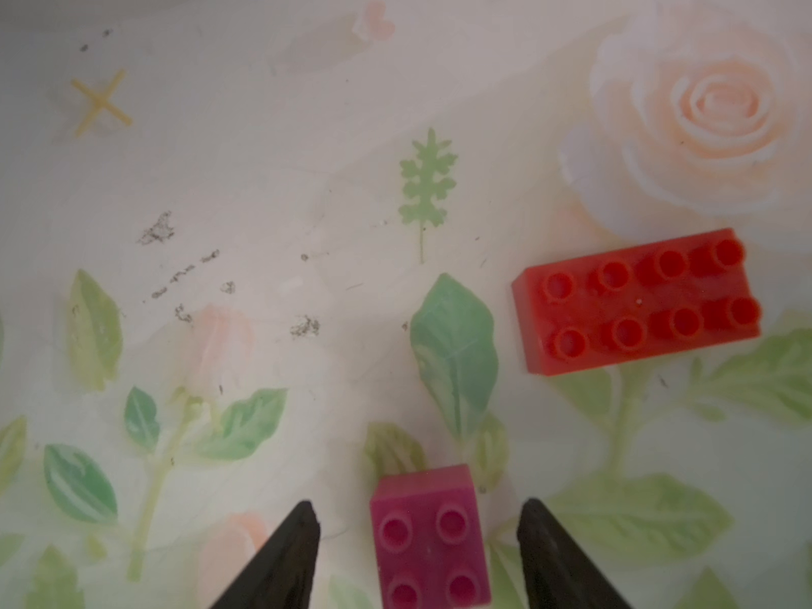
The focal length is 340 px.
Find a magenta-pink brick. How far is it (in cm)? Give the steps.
Position in the image: (425, 504)
Edges: (375, 549), (480, 533)
Size in the image = sqrt((480 - 375)**2 + (549 - 533)**2) = 106 px
True size ~ 3.0 cm
Distance = focal length * true size / size in the image = 340 * 3.0 / 106 = 9.6 cm
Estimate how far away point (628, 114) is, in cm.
12.6
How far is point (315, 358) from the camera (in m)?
0.124
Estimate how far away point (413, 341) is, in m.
0.123
